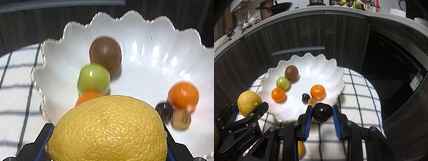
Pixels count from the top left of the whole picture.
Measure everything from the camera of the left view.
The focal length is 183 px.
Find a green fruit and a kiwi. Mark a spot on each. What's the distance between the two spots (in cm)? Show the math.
Green fruit: pixel (94, 79), depth: about 23.4 cm
Kiwi: pixel (105, 54), depth: about 26.5 cm
Gap across the image: about 3.9 cm
Depth gap = 26.5 - 23.4 = 3.1 cm
Straight-line distance = sqrt(gap across the image^2 + depth gap^2) = sqrt(3.9^2 + 3.1^2) = 5.0 cm
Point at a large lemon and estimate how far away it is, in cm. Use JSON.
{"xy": [107, 143], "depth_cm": 7.3}
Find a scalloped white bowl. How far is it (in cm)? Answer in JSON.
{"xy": [210, 61], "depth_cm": 26.6}
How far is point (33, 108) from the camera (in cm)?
25.7
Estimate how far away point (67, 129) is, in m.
0.081
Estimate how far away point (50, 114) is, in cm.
18.2
